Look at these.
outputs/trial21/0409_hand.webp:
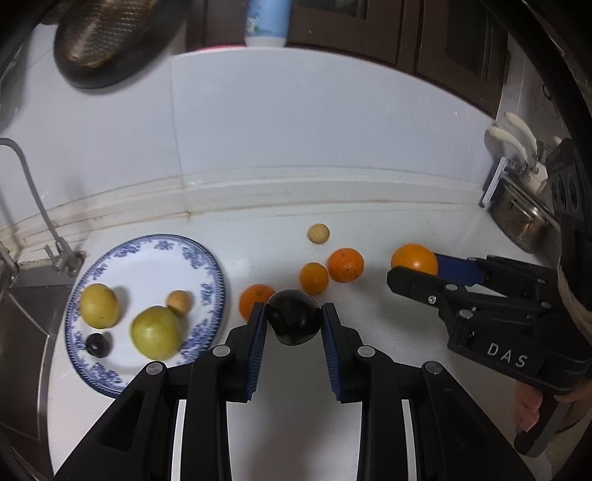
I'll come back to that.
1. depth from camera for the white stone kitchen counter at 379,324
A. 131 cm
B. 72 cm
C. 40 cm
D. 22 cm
D.
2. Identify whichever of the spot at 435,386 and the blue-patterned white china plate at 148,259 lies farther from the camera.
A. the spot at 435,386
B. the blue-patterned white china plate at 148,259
B.
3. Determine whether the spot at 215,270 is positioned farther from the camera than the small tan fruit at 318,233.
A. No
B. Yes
A.
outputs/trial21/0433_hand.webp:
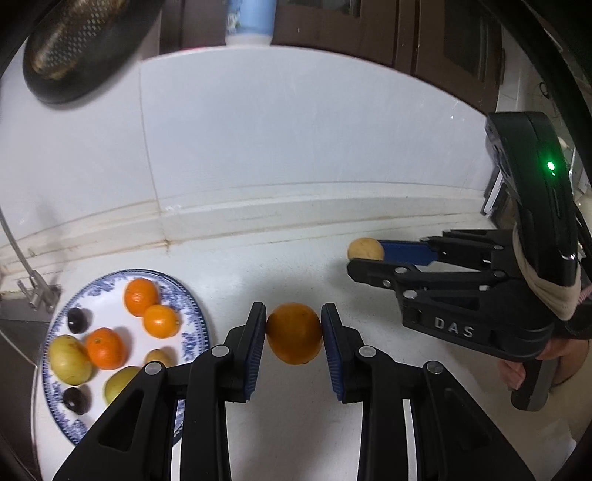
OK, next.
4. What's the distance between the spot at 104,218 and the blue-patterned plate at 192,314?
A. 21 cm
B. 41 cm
A.
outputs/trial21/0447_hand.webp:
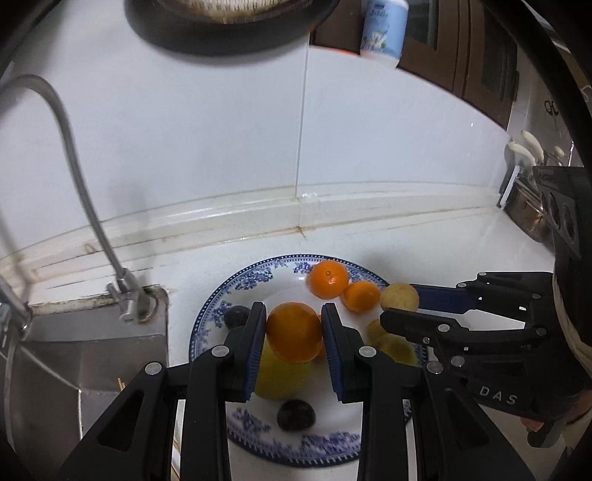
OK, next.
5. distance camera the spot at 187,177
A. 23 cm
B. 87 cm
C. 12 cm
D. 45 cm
A.
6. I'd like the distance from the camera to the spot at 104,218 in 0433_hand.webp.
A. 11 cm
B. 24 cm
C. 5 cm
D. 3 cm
B.
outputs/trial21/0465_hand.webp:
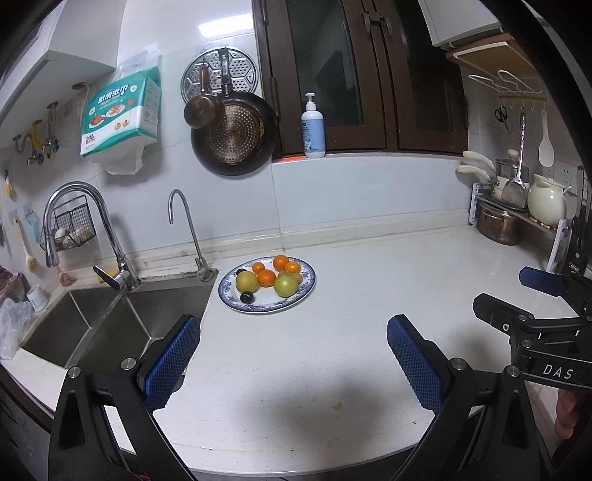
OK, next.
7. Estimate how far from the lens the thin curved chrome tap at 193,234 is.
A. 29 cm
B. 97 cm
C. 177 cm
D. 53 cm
D.
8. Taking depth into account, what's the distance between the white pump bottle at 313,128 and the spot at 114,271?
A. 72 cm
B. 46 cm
A.
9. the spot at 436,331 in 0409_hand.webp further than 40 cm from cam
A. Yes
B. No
B.
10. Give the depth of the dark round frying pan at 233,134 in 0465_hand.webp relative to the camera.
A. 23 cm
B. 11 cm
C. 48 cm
C.
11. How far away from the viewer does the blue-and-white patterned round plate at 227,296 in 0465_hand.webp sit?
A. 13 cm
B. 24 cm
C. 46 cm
C.
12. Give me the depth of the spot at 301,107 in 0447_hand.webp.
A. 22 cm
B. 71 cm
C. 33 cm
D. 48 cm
A.
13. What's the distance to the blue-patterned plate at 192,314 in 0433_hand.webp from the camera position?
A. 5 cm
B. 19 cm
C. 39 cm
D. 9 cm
B.
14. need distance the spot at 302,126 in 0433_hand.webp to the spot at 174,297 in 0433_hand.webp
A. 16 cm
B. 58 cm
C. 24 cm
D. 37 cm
C.
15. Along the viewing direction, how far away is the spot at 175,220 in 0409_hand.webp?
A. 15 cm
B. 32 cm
B.
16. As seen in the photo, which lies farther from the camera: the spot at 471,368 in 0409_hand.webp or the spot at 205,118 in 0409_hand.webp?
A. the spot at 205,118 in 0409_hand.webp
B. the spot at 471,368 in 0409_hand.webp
A.
